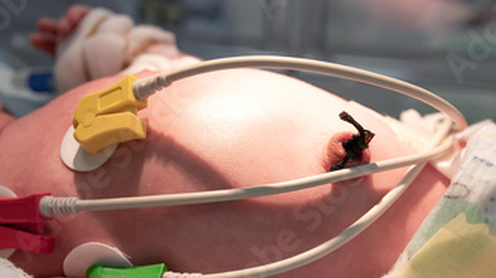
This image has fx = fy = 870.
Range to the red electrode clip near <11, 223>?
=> 0.29 m
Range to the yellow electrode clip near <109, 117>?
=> 0.29 m
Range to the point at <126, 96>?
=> 0.29 m
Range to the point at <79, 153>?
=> 0.30 m
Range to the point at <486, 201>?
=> 0.28 m
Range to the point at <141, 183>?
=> 0.29 m
